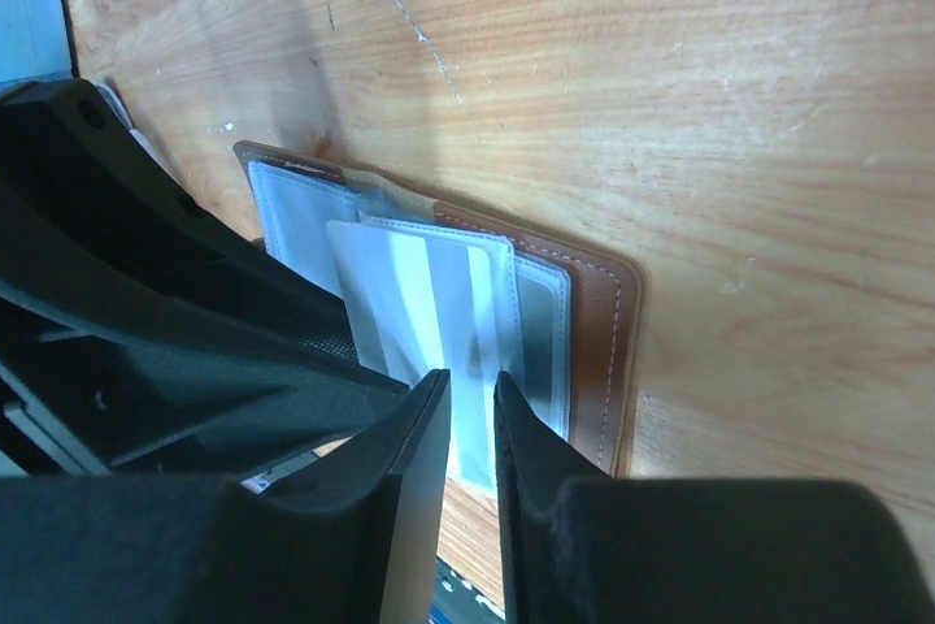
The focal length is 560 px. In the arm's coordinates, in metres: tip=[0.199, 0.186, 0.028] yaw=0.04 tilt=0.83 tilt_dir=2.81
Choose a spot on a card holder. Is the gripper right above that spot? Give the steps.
Card holder: at (604, 276)
Where the gripper would land: (508, 356)
Gap right in the picture ≈ 0.029 m
Gap up in the picture ≈ 0.039 m
Picture right, in the arm's axes = (cos(yaw), sin(yaw)) = (cos(0.04), sin(0.04)) = (0.999, 0.040)
Picture up, in the arm's axes = (-sin(yaw), cos(yaw)) = (-0.040, 0.999)
Move = gap right × picture right + gap up × picture up = 0.029 × (0.999, 0.040) + 0.039 × (-0.040, 0.999) = (0.027, 0.040) m
New position = tip + move = (0.199, 0.186) + (0.027, 0.040) = (0.226, 0.226) m
Distance to move = √(0.027² + 0.040²) = 0.048 m
Lined up (within 0.02 m)? 0.048 ≥ 0.02, so no
